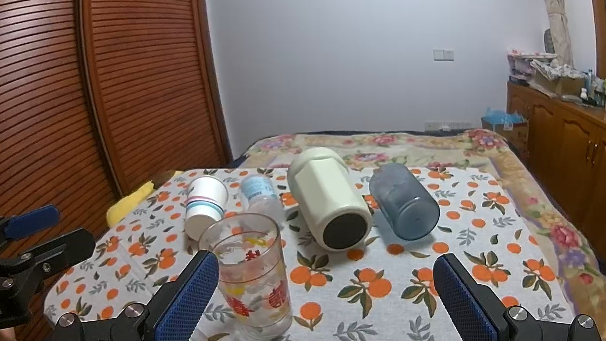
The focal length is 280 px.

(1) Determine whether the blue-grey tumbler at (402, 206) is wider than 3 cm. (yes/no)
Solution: yes
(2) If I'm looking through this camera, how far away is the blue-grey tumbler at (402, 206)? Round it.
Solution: It's 31 cm away.
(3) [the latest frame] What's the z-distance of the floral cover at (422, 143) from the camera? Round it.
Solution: That's 135 cm.
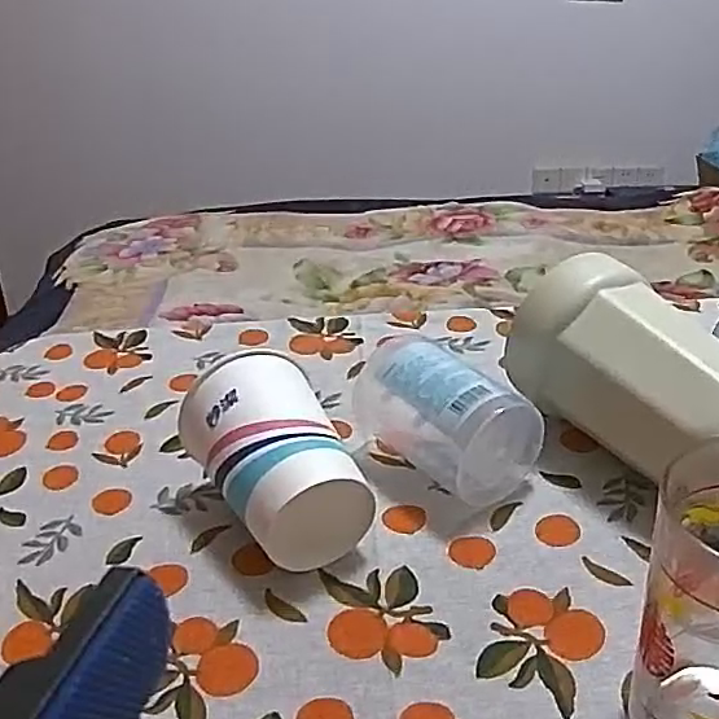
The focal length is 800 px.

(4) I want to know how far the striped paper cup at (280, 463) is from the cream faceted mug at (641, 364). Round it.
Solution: They're about 17 cm apart.
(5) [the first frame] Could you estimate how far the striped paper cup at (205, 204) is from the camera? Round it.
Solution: That's 35 cm.
